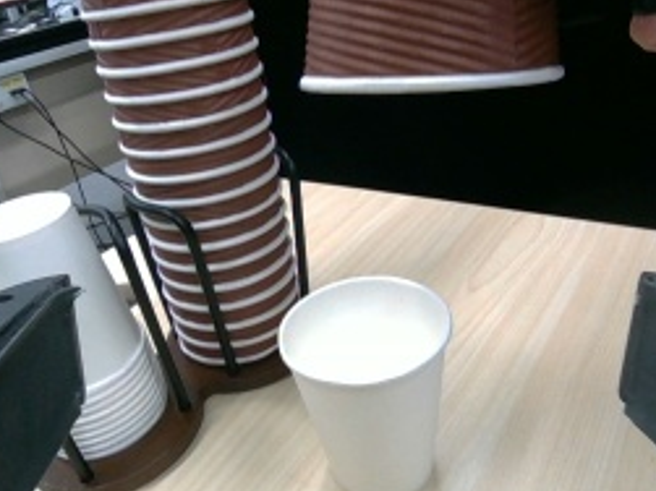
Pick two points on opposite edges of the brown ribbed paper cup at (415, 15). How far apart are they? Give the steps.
Physical span ≈ 7.6 cm
Opposite edges: (309, 15), (555, 15)
Span in the image = 555 - 309 = 246 px
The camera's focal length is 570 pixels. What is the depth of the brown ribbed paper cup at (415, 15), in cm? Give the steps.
Depth = focal length · physical span / span in the image = 570 · 7.6 / 246 = 17.6 cm
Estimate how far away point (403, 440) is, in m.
0.248
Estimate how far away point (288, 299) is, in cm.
36.0
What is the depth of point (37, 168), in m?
1.594
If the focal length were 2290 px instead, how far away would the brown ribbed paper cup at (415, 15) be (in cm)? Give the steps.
Depth = focal length · physical span / span in the image = 2290 · 7.6 / 246 = 70.7 cm
